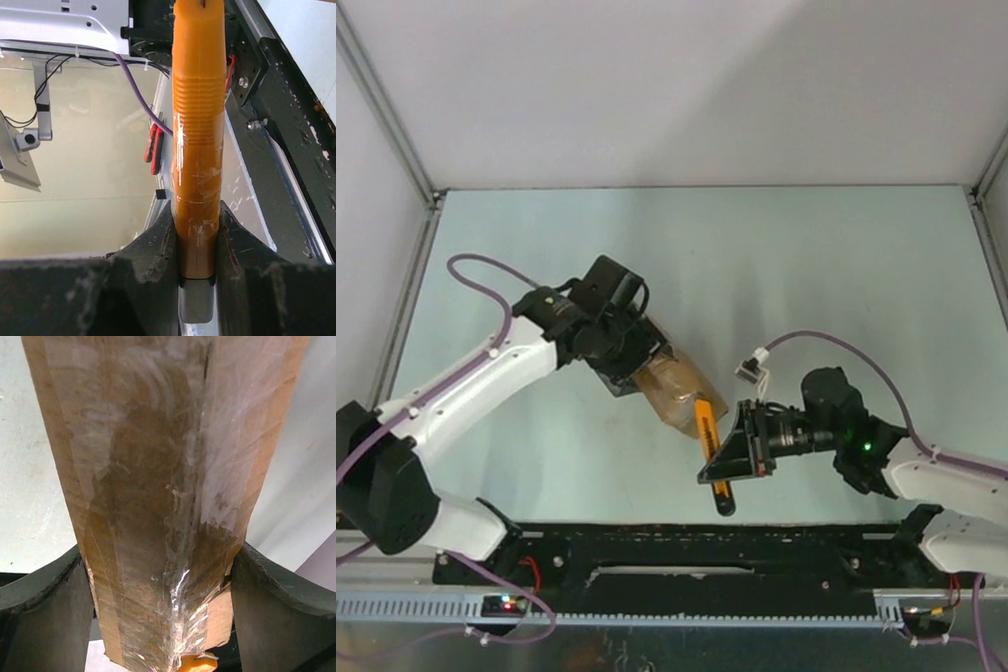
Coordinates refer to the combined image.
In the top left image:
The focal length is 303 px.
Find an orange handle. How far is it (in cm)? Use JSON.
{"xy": [198, 140], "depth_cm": 9.2}
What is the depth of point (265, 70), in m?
0.35
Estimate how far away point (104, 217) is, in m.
1.70
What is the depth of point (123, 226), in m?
1.78
